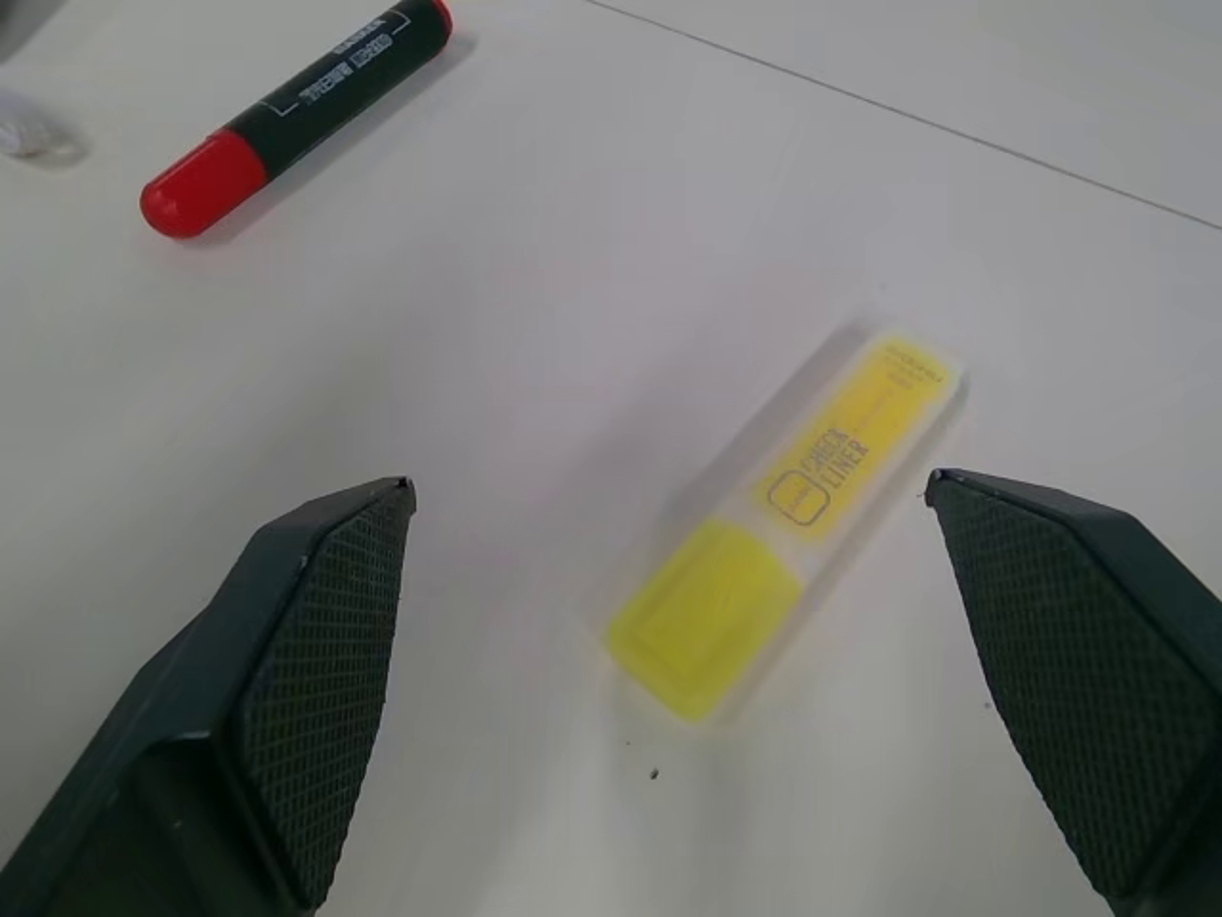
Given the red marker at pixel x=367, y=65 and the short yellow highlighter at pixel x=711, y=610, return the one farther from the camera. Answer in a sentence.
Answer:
Of the red marker at pixel x=367, y=65 and the short yellow highlighter at pixel x=711, y=610, the camera is farther from the red marker.
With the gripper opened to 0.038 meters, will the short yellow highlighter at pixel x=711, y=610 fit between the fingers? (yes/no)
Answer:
yes
